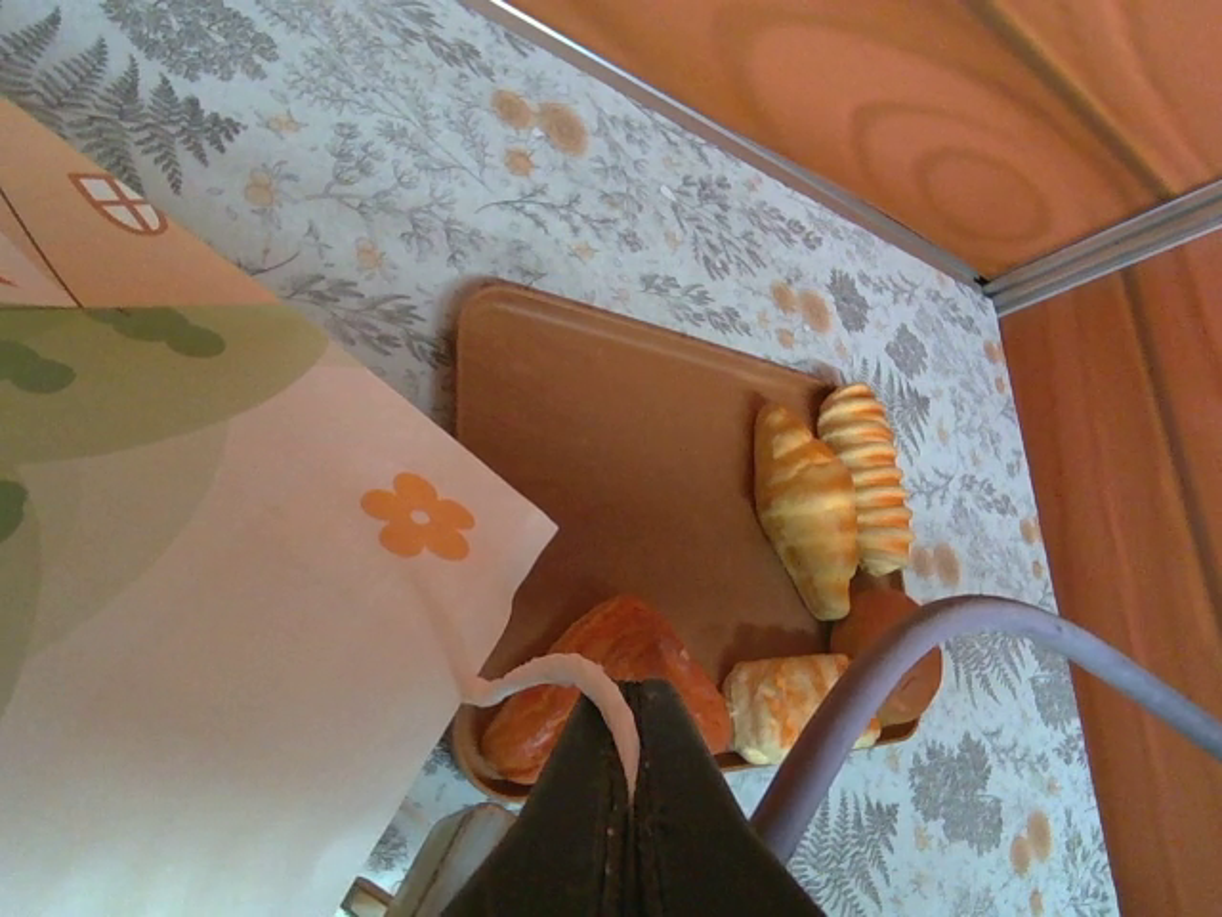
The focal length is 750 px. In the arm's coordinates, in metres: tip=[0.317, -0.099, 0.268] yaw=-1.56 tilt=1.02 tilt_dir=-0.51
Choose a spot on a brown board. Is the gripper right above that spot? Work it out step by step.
Brown board: pixel (613, 419)
Spot straight below the gripper: (207, 734)
Error right in the image ≈ 0.194 m
Error up in the image ≈ 0.181 m
Image right, in the arm's axes = (cos(yaw), sin(yaw)) = (cos(-1.56), sin(-1.56)) = (0.011, -1.000)
Image up, in the arm's axes = (-sin(yaw), cos(yaw)) = (1.000, 0.011)
Move = error right × image right + error up × image up = 0.194 × (0.011, -1.000) + 0.181 × (1.000, 0.011) = (0.183, -0.192) m
Target = tip + move = (0.317, -0.099) + (0.183, -0.192) = (0.500, -0.291) m
Distance to move = √(0.183² + (-0.192)²) = 0.265 m
Lined up (within 0.02 m)? 0.265 ≥ 0.02, so no
